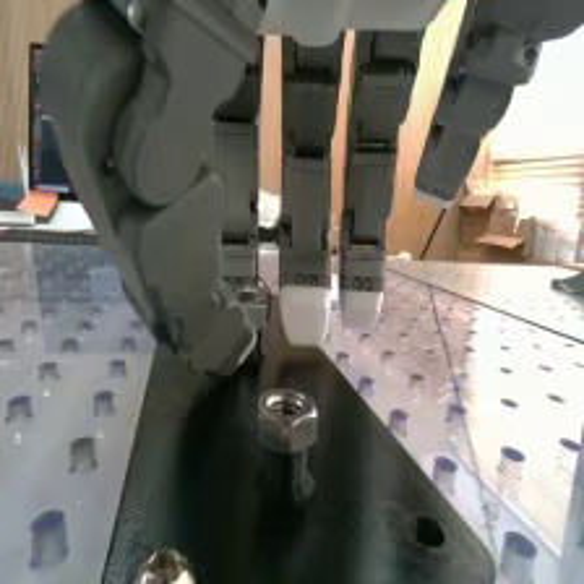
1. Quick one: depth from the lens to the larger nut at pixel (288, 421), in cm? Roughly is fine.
7 cm
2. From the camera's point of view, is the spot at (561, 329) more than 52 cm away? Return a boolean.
false
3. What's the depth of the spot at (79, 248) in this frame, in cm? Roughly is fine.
41 cm
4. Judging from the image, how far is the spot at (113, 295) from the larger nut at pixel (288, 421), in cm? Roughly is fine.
21 cm
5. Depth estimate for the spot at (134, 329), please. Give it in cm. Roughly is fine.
18 cm
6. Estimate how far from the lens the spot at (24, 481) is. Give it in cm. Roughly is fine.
9 cm
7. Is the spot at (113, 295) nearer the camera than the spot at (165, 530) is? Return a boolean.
false
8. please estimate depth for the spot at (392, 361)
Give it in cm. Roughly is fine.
17 cm
